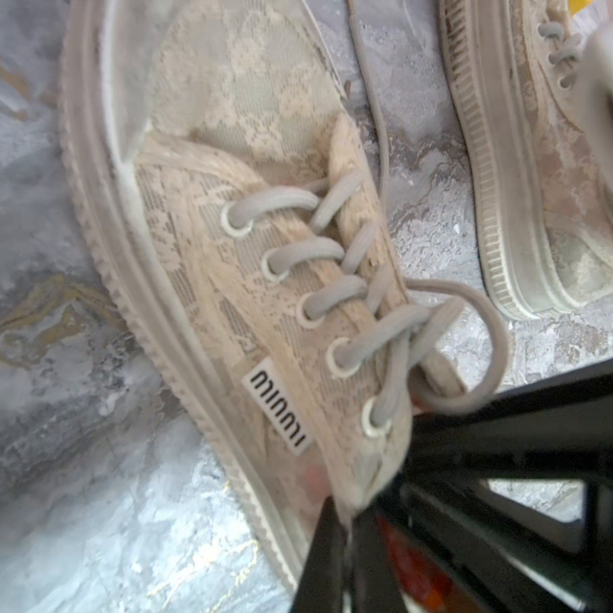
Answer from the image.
* **range to the shoe at pixel (565,248) from gripper tips:** 182 millimeters
* **gripper advance to level with the shoelace at pixel (412,326):** 17 millimeters
* **sideways offset of the shoelace at pixel (412,326) from fingertips:** Right 17 millimeters
* **the shoelace at pixel (412,326) above/below tool axis (wrist cam):** Up 44 millimeters
